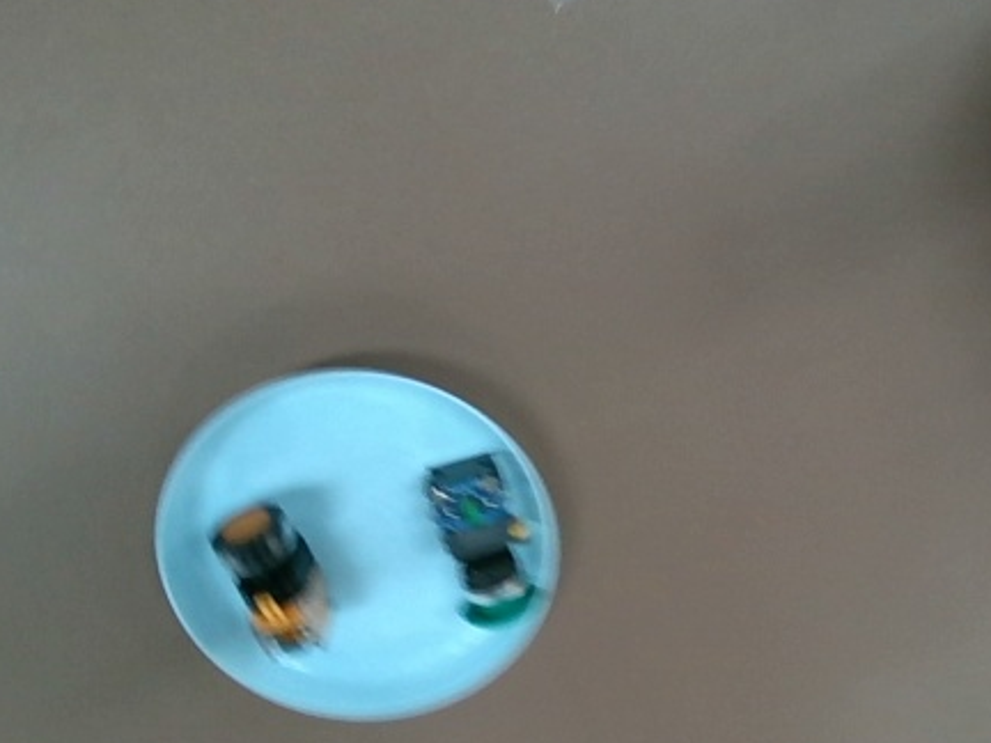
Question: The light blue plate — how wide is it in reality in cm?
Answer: Roughly 18.7cm

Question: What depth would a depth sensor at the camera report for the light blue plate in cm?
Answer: Roughly 41.7cm

